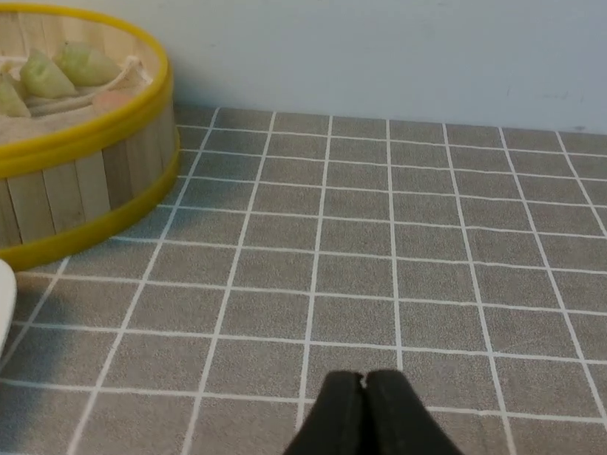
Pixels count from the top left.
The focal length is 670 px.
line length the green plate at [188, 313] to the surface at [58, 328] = No green plate in view.
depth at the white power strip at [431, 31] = White power strip not visible.
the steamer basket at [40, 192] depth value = 13.6 inches.
